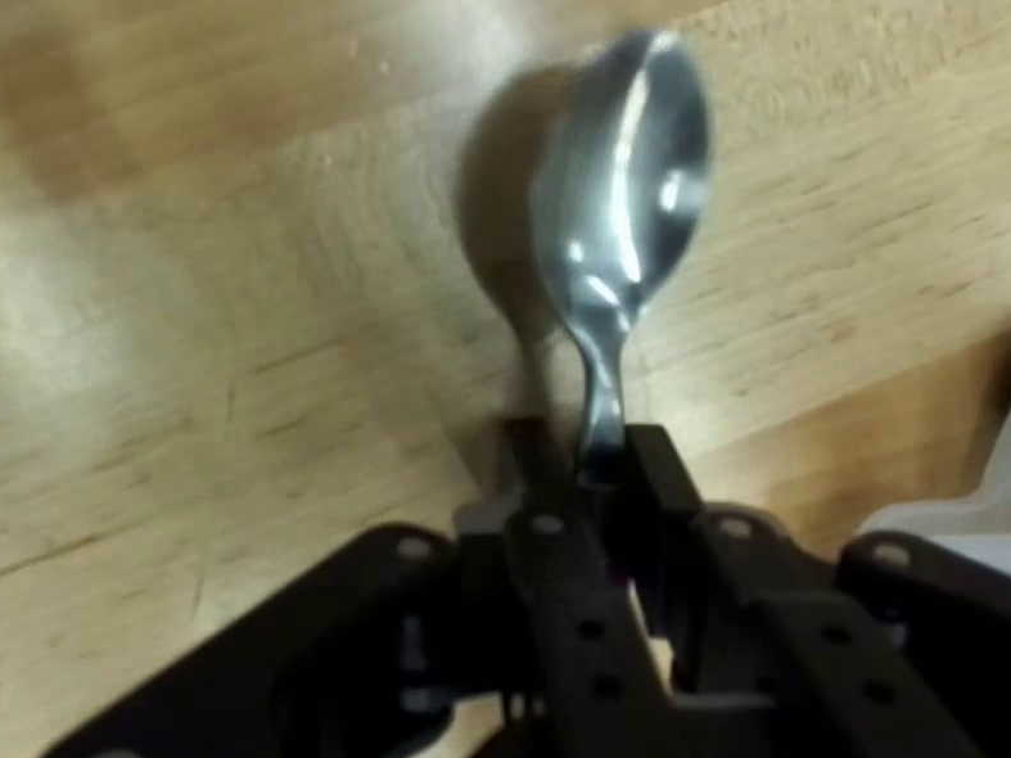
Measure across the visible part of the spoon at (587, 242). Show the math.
True size ≈ 2.5 cm
Endpoints: (532, 224), (670, 271)
Apparent size = sqrt((670 - 532)^2 + (271 - 224)^2) = 146 px
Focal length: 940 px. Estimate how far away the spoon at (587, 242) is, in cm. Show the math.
Depth = focal length * true size / apparent size = 940 * 2.5 / 146 = 16.1 cm
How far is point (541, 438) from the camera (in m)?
0.161
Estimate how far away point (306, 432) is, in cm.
16.0
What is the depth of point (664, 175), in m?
0.151
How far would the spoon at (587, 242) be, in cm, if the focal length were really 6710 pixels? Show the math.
Depth = focal length * true size / apparent size = 6710 * 2.5 / 146 = 114.9 cm
